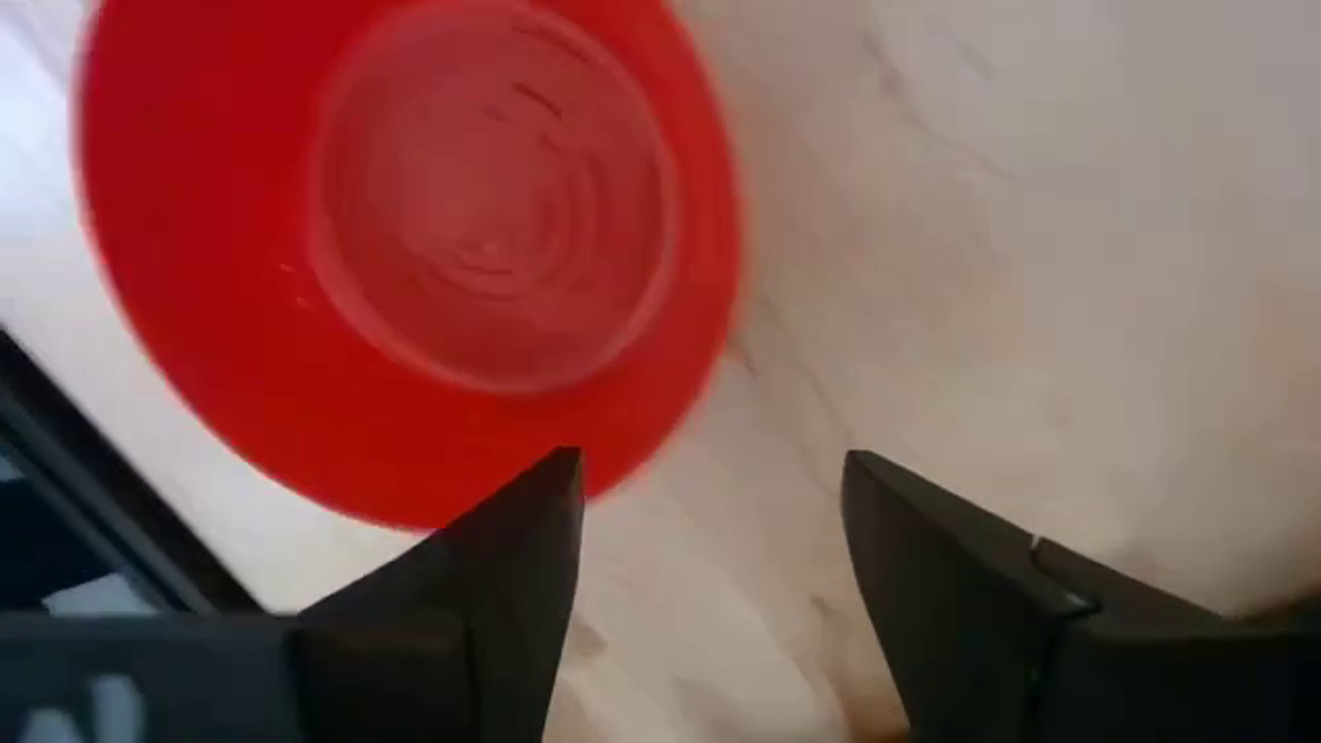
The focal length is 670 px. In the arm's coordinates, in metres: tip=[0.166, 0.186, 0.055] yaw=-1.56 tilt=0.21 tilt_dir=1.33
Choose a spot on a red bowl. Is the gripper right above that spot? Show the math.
Red bowl: pixel (409, 197)
Going straight down, the gripper lands at: (754, 377)
Offset right in the image: about -0.081 m
Offset up in the image: about 0.042 m
Image right, in the arm's axes = (cos(yaw), sin(yaw)) = (cos(-1.56), sin(-1.56)) = (0.011, -1.000)
Image up, in the arm's axes = (-sin(yaw), cos(yaw)) = (1.000, 0.011)
Move = offset right * image right + offset up * image up = -0.081 * (0.011, -1.000) + 0.042 * (1.000, 0.011) = (0.041, 0.081) m
Goal = tip + move = (0.166, 0.186) + (0.041, 0.081) = (0.207, 0.267) m
Distance to move = sqrt(0.041^2 + 0.081^2) = 0.091 m
Lined up (within 0.02 m)? 0.091 >= 0.02, so no
